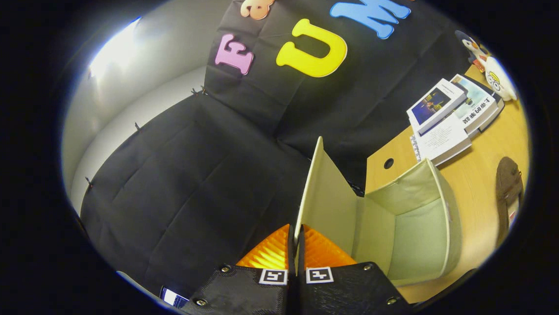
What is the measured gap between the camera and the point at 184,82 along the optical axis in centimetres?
182.4

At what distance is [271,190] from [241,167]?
0.207m

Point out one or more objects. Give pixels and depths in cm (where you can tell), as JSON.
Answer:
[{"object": "penguin toy", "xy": [491, 67]}, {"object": "dark brown shoe", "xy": [509, 190]}, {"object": "storage box", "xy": [409, 215], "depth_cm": 28.7}, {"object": "wooden worktop", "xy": [473, 175]}]

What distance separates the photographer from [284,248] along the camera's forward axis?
9.5cm

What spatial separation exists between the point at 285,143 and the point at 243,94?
459 mm

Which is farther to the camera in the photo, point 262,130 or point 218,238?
point 262,130

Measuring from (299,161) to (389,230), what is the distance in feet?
2.382

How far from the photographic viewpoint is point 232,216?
0.665 meters

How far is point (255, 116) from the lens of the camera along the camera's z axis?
1018 mm

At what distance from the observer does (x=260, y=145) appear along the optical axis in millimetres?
946

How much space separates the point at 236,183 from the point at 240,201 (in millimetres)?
103

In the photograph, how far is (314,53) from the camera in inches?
22.91

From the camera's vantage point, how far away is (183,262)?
442 mm

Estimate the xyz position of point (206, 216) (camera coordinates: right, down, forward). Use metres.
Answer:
(-0.330, 0.294, 0.620)

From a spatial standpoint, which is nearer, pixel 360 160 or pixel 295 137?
pixel 360 160

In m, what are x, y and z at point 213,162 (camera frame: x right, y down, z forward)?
(-0.340, 0.028, 0.784)

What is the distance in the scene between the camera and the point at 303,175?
3.050ft
